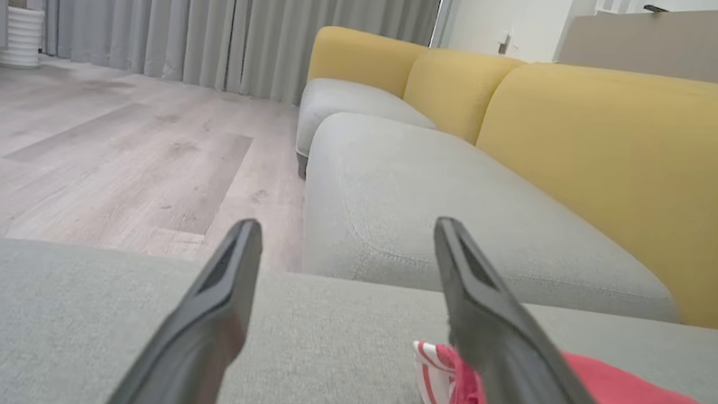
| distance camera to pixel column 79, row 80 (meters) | 2.65 |
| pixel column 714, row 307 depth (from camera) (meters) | 0.70 |
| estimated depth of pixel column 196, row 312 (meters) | 0.08 |
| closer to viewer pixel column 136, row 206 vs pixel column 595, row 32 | pixel column 136, row 206 |
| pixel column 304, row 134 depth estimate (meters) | 1.83 |
